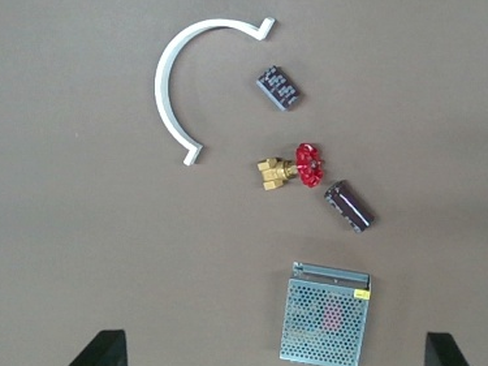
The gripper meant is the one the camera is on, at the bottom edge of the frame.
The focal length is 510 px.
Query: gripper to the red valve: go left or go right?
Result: right
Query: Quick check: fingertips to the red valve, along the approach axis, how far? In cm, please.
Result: 41.5
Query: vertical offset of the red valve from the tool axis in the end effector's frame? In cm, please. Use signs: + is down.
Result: -2.9
